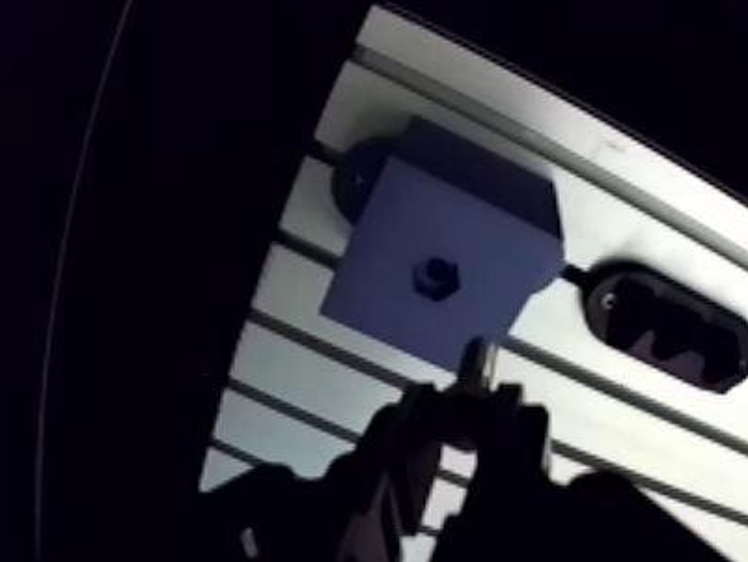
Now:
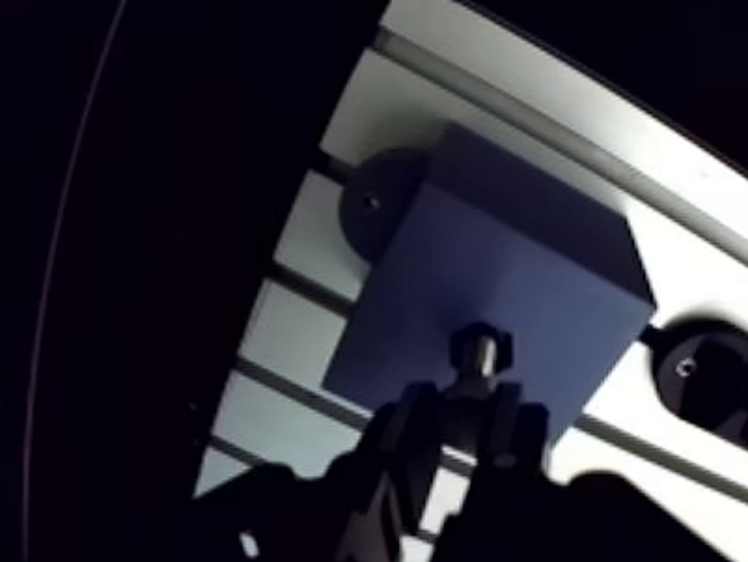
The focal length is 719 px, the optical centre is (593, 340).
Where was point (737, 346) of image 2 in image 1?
[649, 282]
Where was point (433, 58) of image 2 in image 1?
[398, 66]
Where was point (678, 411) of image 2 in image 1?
[604, 339]
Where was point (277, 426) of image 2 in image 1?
[283, 367]
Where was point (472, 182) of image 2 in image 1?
[425, 155]
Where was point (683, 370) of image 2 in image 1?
[607, 304]
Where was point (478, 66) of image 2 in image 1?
[432, 70]
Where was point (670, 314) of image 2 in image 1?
[593, 258]
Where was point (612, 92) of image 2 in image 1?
[535, 85]
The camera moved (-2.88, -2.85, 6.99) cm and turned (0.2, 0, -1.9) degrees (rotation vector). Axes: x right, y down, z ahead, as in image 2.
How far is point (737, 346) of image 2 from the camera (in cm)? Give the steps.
Match in image 1: (649, 282)
Lens distortion: small
Corrected for the turn = (649, 282) rotated by (-0.2, 0, 1.9) degrees = (651, 286)
Disparity in x = 651 - 737 = -86 px
Pixels from centre = 651 - 593 = 58 px
Depth = (focal length × move right - pixels from centre × move ahead) / disparity = (719 × (-2.88) - 58 × 6.99) / (-86) = (-2070.72 - 405.42) / (-86) = -2476.14 / (-86) = 28.8 cm
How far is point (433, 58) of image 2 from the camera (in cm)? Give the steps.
Match in image 1: (398, 66)
Lens distortion: too large to triangulate
Depth ≈ 23.3 cm
